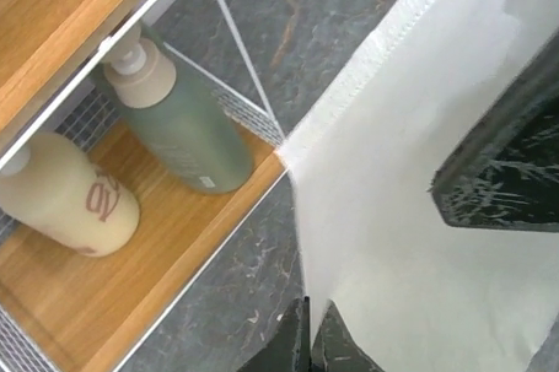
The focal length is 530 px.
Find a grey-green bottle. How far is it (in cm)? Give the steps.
Pixel: (171, 113)
Opposite edges: (145, 144), (208, 89)
Size in pixels = √((208 − 145)² + (144 − 89)²) = 84 px
Actual size ≈ 6.7 cm
Depth = focal length × actual size / size in pixels = 530 × 6.7 / 84 = 42.3 cm
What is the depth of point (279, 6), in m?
0.599
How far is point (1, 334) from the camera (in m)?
0.468
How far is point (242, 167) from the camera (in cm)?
49.2
